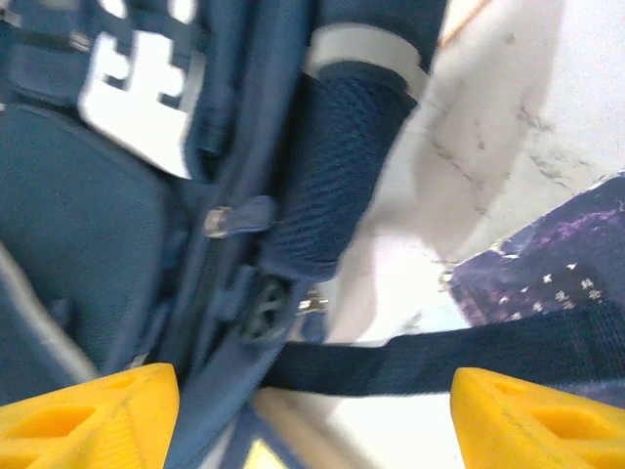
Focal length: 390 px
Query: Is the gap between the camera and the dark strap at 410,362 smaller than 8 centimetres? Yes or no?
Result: no
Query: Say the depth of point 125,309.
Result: 18.1 centimetres
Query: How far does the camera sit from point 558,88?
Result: 14.4 centimetres
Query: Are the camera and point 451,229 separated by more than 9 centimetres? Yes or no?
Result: yes
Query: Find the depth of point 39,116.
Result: 25.4 centimetres
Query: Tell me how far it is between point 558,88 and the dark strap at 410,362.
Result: 11.9 centimetres
